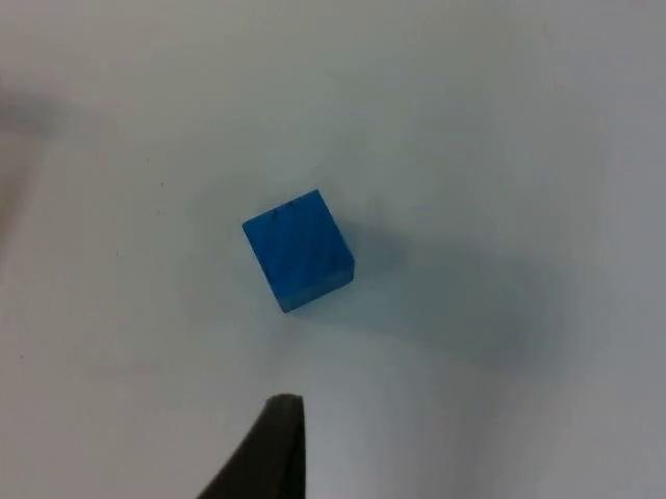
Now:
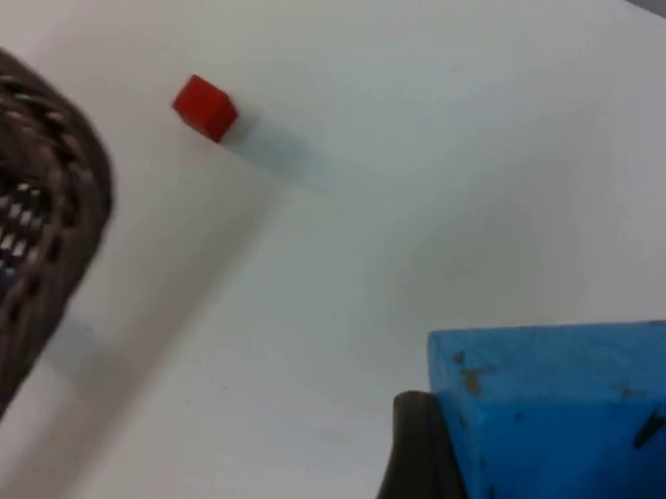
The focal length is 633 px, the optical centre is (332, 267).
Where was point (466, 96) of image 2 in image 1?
[171, 22]
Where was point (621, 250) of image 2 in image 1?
[345, 123]
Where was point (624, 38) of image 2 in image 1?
out of view
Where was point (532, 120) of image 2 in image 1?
[237, 29]
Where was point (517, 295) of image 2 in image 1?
[264, 191]
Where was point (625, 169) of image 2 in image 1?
[331, 52]
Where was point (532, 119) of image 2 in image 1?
[237, 28]
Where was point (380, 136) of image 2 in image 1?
[96, 80]
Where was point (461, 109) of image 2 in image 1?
[169, 36]
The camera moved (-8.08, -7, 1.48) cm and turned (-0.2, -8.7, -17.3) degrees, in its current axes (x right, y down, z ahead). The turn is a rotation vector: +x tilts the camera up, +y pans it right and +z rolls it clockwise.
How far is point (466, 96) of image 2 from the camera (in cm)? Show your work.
In image 1: (171, 22)
Lens distortion: small
Without the rotation = (171, 22) rotated by (0.2, 8.7, 17.3) degrees = (347, 2)
Disparity in x = 347 - 466 = -119 px
Pixels from centre = 347 - 332 = 15 px
Depth = (focal length * move right - pixels from centre * move ahead) / disparity = (633 * (-8.08) - 15 * 1.48) / (-119) = (-5114.64 - 22.2) / (-119) = -5136.84 / (-119) = 43.2 cm
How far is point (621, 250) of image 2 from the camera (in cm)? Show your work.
In image 1: (345, 123)
Lens distortion: small
Without the rotation = (345, 123) rotated by (0.2, 8.7, 17.3) degrees = (485, 143)
Disparity in x = 485 - 621 = -136 px
Pixels from centre = 485 - 332 = 153 px
Depth = (focal length * move right - pixels from centre * move ahead) / disparity = (633 * (-8.08) - 153 * 1.48) / (-136) = (-5114.64 - 226.44) / (-136) = -5341.08 / (-136) = 39.3 cm
